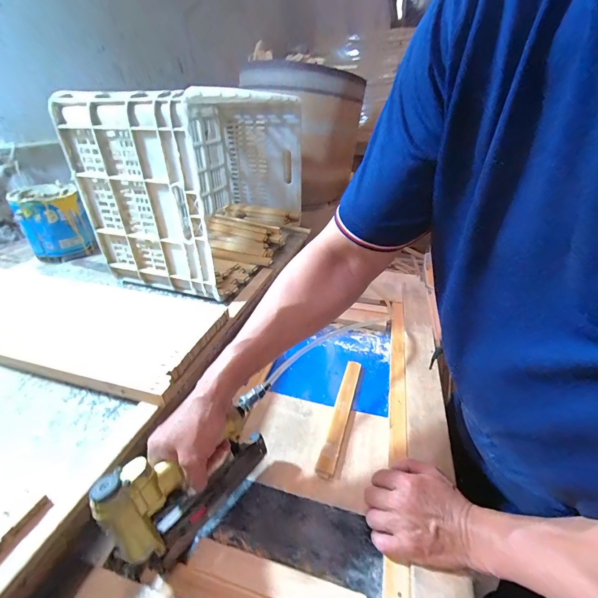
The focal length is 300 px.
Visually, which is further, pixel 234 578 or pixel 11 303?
pixel 11 303

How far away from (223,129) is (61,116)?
1.839ft

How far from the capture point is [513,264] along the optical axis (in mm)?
235

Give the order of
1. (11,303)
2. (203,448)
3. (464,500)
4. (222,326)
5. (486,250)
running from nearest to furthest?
(486,250) → (203,448) → (464,500) → (222,326) → (11,303)

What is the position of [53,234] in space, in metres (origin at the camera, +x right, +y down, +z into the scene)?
(-0.648, -0.171, 0.798)

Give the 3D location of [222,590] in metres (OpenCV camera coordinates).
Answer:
(-0.087, 0.330, 0.343)

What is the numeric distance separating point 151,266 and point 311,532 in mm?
591

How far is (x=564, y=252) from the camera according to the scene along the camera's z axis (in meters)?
0.20

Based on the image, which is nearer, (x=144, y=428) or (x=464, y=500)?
(x=464, y=500)

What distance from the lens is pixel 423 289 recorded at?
0.93 metres

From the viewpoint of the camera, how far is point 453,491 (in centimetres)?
37.6

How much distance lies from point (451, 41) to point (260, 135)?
0.91 meters

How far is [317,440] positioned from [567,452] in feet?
1.14

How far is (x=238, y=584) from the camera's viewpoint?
34.9 cm

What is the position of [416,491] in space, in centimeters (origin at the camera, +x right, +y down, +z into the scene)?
(14.4, 23.5, 36.8)

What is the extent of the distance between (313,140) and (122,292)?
104.1cm

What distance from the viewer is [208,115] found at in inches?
37.07

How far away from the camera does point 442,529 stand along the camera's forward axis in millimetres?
350

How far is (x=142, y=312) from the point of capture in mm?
672

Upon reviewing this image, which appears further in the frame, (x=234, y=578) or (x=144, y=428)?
(x=144, y=428)

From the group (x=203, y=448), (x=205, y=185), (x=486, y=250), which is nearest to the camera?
(x=486, y=250)

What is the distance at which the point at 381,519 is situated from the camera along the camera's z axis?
1.226 feet

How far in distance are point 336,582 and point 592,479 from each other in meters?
0.29
